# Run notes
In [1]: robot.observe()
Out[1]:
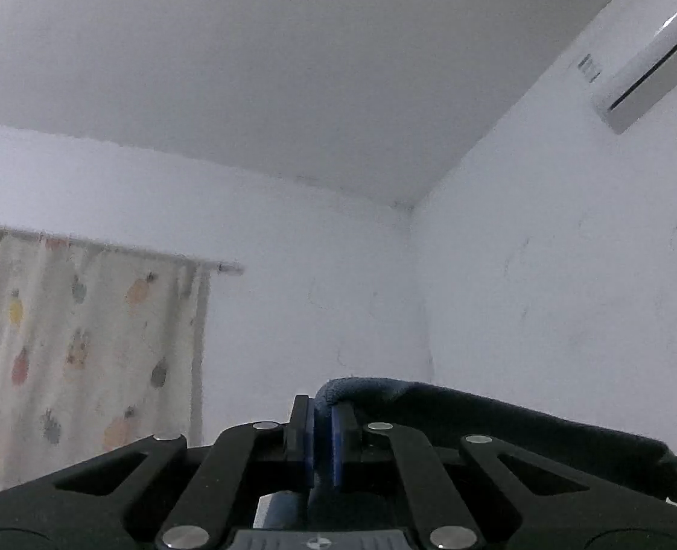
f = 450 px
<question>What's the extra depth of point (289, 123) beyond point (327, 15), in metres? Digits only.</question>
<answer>0.5</answer>
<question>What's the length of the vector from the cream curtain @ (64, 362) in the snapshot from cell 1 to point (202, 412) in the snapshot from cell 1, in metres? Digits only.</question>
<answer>0.5</answer>
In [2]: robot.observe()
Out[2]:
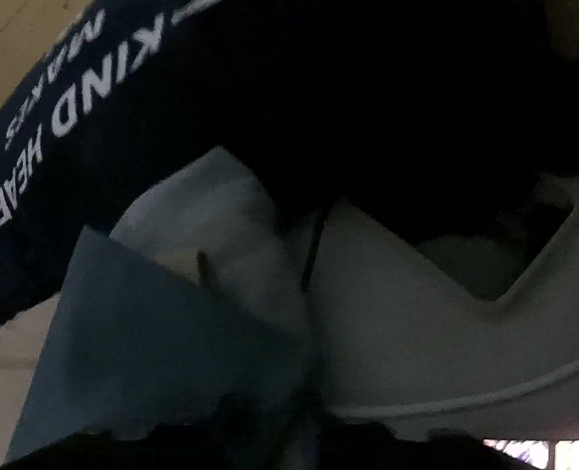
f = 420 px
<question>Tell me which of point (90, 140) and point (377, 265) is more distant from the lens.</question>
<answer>point (90, 140)</answer>
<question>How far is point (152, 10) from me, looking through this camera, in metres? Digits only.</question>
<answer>0.2</answer>
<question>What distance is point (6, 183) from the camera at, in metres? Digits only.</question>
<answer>0.3</answer>
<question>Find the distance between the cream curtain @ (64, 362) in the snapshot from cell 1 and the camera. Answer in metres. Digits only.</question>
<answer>1.4</answer>
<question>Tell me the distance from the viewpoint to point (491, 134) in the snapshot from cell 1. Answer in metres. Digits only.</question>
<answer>1.9</answer>
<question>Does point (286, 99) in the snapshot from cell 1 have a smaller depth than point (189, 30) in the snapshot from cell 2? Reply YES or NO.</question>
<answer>NO</answer>
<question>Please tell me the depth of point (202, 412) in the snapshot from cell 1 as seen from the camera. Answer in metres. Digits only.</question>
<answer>1.5</answer>
